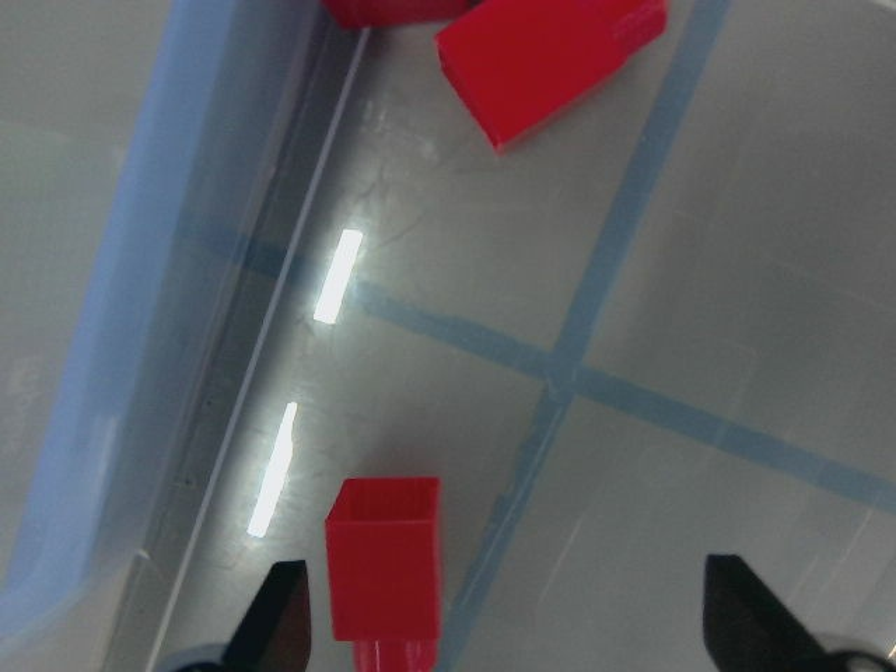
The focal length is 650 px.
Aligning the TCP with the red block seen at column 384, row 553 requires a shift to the left.
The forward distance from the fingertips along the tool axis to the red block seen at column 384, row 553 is 0.016 metres.
